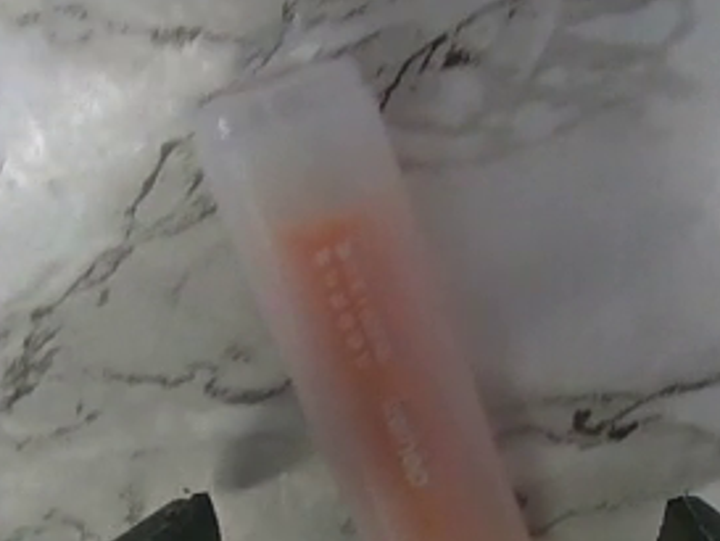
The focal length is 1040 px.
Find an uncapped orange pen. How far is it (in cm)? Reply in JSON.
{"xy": [378, 365], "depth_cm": 13.7}
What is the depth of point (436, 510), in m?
0.15
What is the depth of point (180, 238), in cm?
14.3
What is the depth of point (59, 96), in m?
0.14
